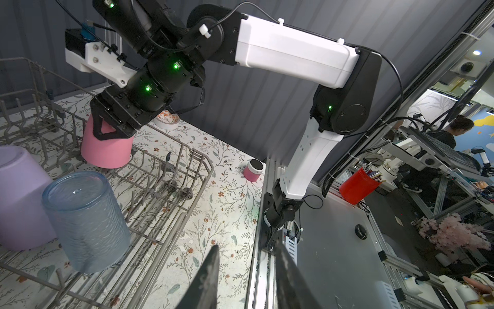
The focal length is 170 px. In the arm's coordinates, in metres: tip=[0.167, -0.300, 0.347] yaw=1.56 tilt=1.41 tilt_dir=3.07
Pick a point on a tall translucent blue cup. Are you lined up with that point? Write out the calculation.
Tall translucent blue cup: pixel (79, 201)
Where the gripper would land if lowered vertically: below the picture
Gap right in the picture: about -0.166 m
Gap up in the picture: about 0.099 m
Picture right, in the arm's axes = (cos(yaw), sin(yaw)) = (cos(1.56), sin(1.56)) = (0.011, 1.000)
Picture up, in the arm's axes = (-sin(yaw), cos(yaw)) = (-1.000, 0.011)
Move = gap right * picture right + gap up * picture up = -0.166 * (0.011, 1.000) + 0.099 * (-1.000, 0.011) = (-0.101, -0.165) m
New position = tip + move = (0.167, -0.300) + (-0.101, -0.165) = (0.066, -0.465) m
Distance to move = sqrt((-0.101)^2 + (-0.165)^2) = 0.193 m
Lined up (within 0.02 m)? 0.193 >= 0.02, so no
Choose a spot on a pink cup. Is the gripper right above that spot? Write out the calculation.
Pink cup: pixel (107, 153)
Where the gripper would land if lowered vertically: below the picture
Gap right in the picture: about -0.205 m
Gap up in the picture: about 0.217 m
Picture right, in the arm's axes = (cos(yaw), sin(yaw)) = (cos(1.56), sin(1.56)) = (0.011, 1.000)
Picture up, in the arm's axes = (-sin(yaw), cos(yaw)) = (-1.000, 0.011)
Move = gap right * picture right + gap up * picture up = -0.205 * (0.011, 1.000) + 0.217 * (-1.000, 0.011) = (-0.219, -0.203) m
New position = tip + move = (0.167, -0.300) + (-0.219, -0.203) = (-0.052, -0.503) m
Distance to move = sqrt((-0.219)^2 + (-0.203)^2) = 0.299 m
Lined up (within 0.02 m)? 0.299 >= 0.02, so no
